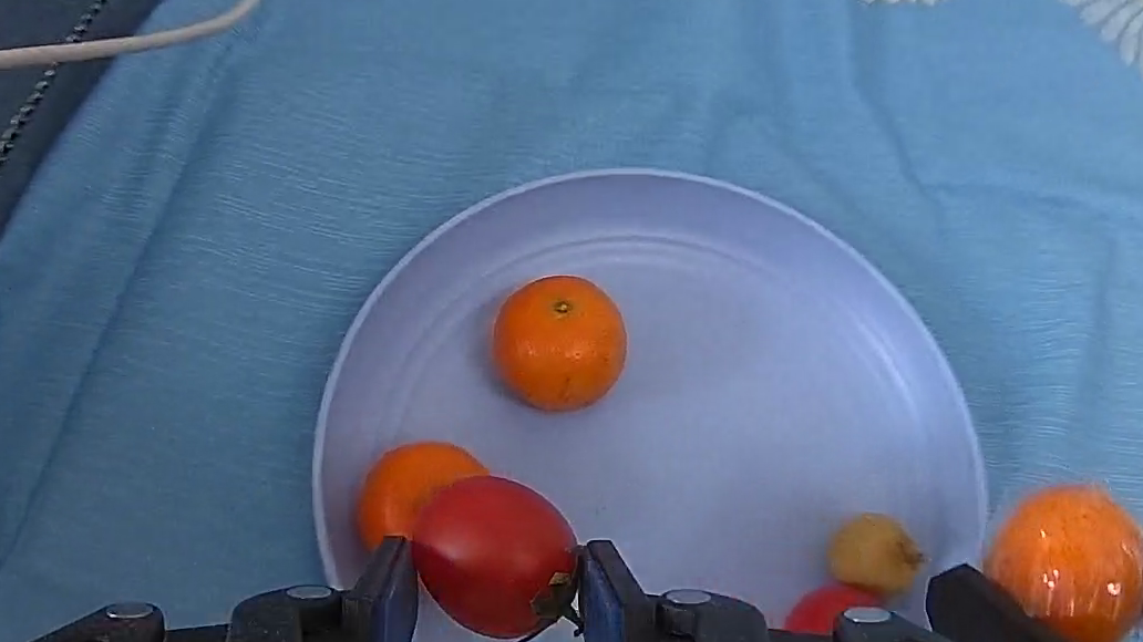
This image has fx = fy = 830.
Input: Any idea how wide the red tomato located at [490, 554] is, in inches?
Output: 1.2 inches.
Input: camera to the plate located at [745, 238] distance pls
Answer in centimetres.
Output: 25.7 centimetres.
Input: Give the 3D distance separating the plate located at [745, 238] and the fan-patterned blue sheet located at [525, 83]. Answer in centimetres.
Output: 10.5 centimetres.
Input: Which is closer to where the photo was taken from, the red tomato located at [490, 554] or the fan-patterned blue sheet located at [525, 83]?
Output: The red tomato.
